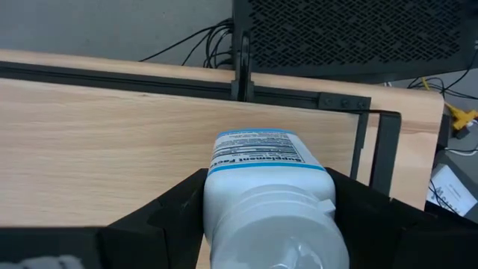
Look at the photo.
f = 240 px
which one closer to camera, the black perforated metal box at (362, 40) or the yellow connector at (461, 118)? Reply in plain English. The nearer one is the black perforated metal box.
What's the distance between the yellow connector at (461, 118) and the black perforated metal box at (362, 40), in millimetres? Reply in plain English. ~964 mm
